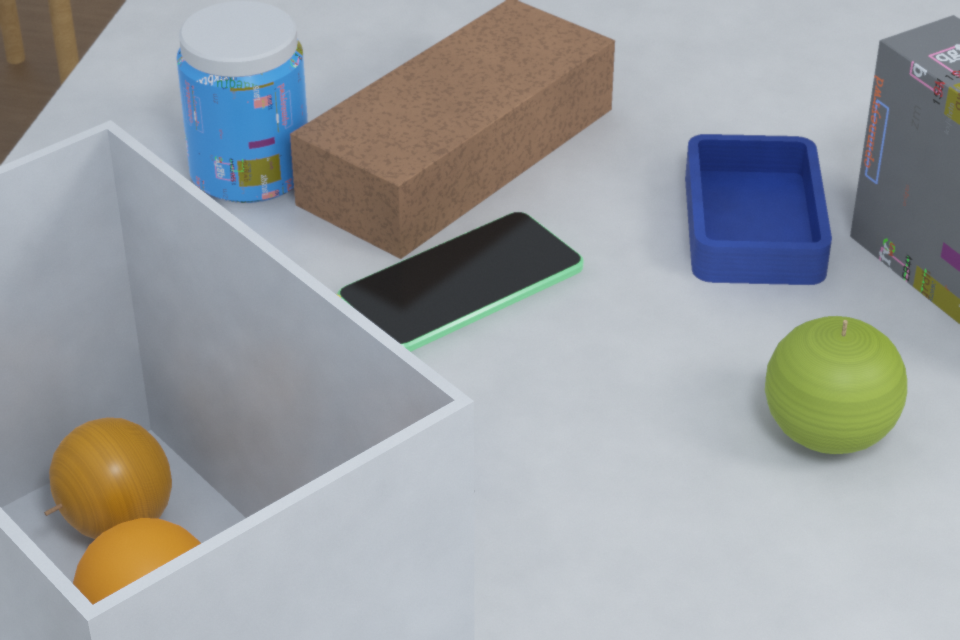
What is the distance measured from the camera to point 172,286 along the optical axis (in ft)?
3.45

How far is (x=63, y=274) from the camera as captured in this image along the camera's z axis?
106.1 centimetres

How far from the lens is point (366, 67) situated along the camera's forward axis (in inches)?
58.86

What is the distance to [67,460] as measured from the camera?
1060mm

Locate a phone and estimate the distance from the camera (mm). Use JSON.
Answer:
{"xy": [463, 279], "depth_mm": 1275}

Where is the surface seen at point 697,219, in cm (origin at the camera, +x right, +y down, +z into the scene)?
(14.5, -6.7, 129.0)

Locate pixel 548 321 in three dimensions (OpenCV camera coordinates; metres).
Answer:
(0.044, 0.001, 1.254)

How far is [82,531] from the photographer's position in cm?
107.2

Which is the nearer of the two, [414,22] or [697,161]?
[697,161]

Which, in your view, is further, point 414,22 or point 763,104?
point 414,22

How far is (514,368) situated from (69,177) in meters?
0.32

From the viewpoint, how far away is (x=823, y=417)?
1112 mm

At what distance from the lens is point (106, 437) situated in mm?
1062

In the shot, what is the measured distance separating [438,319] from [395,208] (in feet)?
0.29

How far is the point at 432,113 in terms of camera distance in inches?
52.46

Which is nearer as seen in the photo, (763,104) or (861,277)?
(861,277)

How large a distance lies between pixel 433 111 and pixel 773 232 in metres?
0.25

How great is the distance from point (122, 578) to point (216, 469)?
148mm

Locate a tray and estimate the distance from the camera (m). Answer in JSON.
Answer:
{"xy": [756, 210], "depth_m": 1.344}
